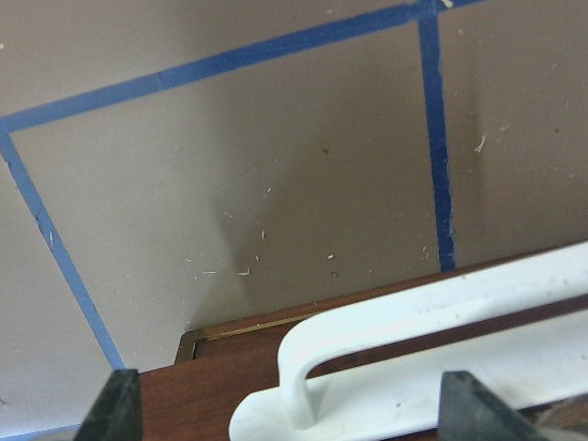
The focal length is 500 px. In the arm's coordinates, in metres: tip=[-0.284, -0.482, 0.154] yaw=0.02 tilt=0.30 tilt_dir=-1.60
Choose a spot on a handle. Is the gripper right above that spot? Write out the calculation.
Handle: at (548, 277)
Spot straight below the gripper: (281, 187)
Error right in the picture: about 0.087 m
Error up in the picture: about 0.019 m (measured parallel to the ground, though from here the point appears below the landing spot)
Picture right, in the arm's axes = (cos(yaw), sin(yaw)) = (cos(0.02), sin(0.02)) = (1.000, 0.020)
Picture up, in the arm's axes = (-sin(yaw), cos(yaw)) = (-0.020, 1.000)
Move = error right * picture right + error up * picture up = 0.087 * (1.000, 0.020) + 0.019 * (-0.020, 1.000) = (0.087, 0.021) m
Goal = tip + move = (-0.284, -0.482) + (0.087, 0.021) = (-0.197, -0.461) m
Distance to move = sqrt(0.087^2 + 0.021^2) = 0.089 m
Lined up (within 0.02 m)? 0.089 >= 0.02, so no
